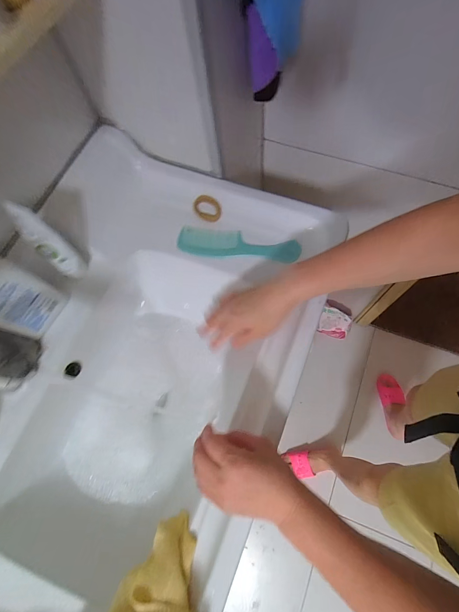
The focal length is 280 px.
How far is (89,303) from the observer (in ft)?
1.760

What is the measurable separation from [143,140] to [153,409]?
49.5 centimetres

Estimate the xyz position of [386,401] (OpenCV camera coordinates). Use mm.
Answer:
(696, 427, 1151)

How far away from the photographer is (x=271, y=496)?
0.890 ft

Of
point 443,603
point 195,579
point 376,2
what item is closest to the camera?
point 443,603

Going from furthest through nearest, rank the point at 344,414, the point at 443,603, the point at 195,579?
the point at 344,414
the point at 195,579
the point at 443,603

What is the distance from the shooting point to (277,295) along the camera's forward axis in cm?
36.0

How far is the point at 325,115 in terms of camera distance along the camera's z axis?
2.092ft

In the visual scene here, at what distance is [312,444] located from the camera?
1126 mm

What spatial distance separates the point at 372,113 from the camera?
2.035 feet

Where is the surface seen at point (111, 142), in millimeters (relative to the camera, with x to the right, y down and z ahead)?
(-198, -275, 532)

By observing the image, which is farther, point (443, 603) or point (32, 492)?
point (32, 492)

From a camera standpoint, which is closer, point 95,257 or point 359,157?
point 95,257

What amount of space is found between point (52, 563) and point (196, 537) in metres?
0.201

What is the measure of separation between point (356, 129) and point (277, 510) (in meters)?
0.750

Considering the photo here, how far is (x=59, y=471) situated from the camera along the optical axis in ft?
1.522

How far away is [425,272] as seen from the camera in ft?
1.065

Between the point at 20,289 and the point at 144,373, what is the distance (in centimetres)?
23.5

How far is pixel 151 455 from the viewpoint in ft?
1.595

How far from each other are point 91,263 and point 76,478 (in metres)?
0.365

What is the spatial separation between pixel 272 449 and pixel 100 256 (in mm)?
432

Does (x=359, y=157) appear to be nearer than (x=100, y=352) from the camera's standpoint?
No

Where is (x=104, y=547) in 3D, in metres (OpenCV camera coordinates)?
(-0.183, 0.358, 0.399)
